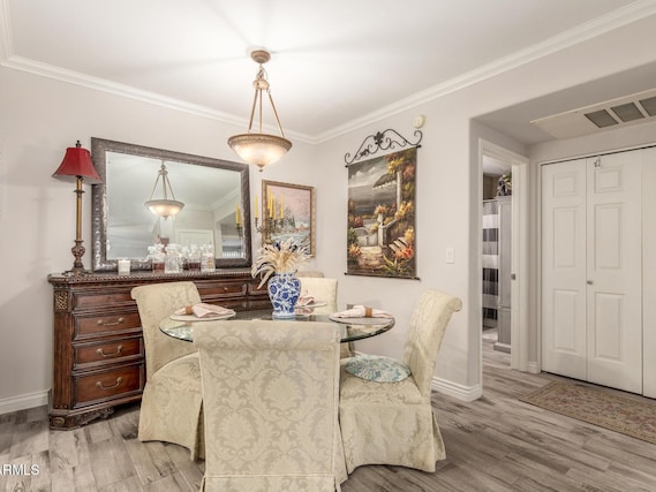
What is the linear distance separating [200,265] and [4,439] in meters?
1.76

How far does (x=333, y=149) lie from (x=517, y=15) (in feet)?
7.82

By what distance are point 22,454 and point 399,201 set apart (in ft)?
10.8

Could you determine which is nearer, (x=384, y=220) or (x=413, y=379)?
(x=413, y=379)

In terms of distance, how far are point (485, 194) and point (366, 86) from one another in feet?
13.4

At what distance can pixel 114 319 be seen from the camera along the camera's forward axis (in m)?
2.68

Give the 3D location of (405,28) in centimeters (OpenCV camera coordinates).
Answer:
(49, -139, 236)

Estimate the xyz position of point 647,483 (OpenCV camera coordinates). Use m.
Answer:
(1.68, 1.25, 1.96)

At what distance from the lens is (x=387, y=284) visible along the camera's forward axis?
3.71 m

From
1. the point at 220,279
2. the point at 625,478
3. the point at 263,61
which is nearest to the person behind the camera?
the point at 625,478

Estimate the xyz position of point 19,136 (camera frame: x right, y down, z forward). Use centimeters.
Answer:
(-232, -82, 276)

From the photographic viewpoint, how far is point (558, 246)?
3.68m

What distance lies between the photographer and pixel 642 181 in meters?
3.17

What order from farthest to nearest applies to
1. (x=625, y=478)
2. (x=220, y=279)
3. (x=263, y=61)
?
(x=220, y=279) > (x=263, y=61) > (x=625, y=478)

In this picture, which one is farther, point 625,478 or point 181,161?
point 181,161

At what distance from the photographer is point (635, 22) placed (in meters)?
2.20

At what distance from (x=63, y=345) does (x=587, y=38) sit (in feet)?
13.1

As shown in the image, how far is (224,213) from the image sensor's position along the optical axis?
148 inches

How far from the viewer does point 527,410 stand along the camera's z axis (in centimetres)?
285

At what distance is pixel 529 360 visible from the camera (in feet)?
12.5

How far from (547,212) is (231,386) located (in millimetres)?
3568

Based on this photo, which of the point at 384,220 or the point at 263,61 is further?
the point at 384,220

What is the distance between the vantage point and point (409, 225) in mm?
3465
